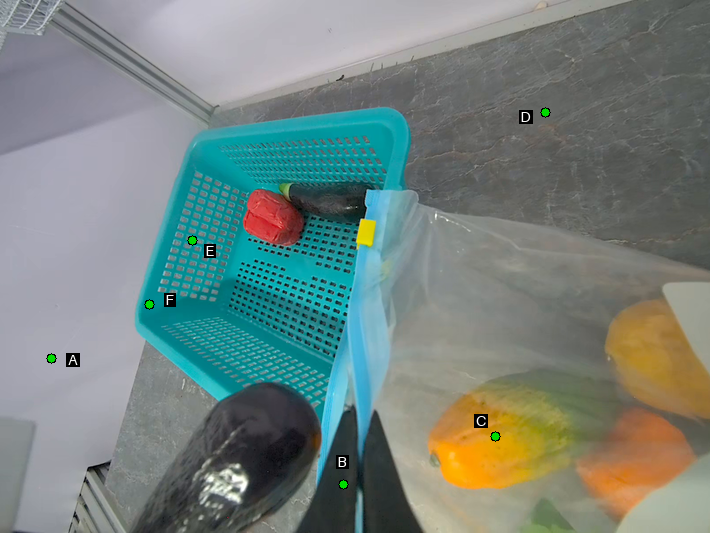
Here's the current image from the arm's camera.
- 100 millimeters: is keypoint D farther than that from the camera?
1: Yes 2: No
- 1
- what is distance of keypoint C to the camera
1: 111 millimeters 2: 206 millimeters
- 2
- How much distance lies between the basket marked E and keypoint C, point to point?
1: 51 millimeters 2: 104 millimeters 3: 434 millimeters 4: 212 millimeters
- 3
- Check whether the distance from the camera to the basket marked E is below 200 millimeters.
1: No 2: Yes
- 1
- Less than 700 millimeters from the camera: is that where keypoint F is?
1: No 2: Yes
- 2
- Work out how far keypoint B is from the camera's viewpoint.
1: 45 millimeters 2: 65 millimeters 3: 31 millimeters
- 2
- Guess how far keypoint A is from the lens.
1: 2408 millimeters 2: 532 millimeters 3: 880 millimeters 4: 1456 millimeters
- 2
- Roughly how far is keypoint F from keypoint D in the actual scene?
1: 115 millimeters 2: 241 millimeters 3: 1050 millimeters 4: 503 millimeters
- 4
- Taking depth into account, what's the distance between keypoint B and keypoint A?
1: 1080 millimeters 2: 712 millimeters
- 2
